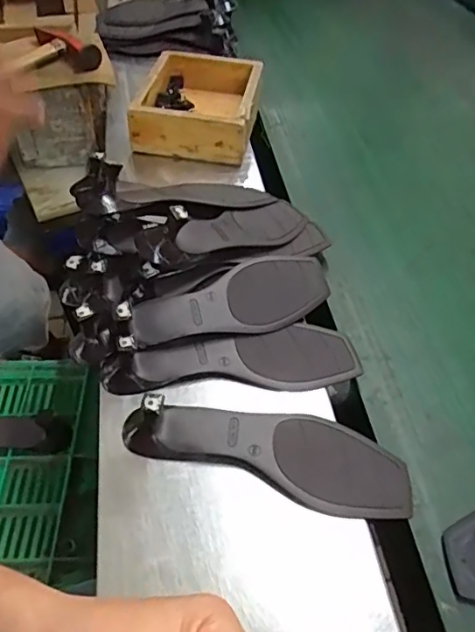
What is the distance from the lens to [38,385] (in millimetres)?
768

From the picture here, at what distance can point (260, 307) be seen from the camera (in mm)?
534

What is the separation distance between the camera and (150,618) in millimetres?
237

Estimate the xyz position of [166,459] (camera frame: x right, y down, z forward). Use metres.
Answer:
(-0.056, 0.114, 0.442)

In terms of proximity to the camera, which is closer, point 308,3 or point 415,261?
point 415,261

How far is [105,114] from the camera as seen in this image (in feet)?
2.811

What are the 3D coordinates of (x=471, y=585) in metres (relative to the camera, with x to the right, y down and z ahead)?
(0.168, 0.193, 0.405)

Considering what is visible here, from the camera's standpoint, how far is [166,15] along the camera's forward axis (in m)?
0.966

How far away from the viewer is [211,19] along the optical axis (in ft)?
2.995

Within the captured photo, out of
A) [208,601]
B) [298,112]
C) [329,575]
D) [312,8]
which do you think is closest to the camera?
[208,601]

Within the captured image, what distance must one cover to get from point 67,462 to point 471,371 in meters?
0.468

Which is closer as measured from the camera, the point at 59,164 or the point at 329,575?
the point at 329,575

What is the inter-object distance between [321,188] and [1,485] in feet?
1.788

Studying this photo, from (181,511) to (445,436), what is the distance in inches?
9.42

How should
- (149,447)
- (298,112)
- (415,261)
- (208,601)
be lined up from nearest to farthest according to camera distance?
(208,601) < (149,447) < (415,261) < (298,112)

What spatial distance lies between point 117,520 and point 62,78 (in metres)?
0.674

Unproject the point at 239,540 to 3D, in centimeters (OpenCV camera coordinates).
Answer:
(0.1, 16.1, 40.2)

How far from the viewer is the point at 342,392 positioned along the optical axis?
52.7 cm

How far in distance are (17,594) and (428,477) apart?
328 mm

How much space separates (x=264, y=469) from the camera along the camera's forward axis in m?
0.435

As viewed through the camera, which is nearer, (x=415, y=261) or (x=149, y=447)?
(x=149, y=447)

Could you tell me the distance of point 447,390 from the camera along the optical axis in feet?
1.724

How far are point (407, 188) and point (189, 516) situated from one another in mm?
519
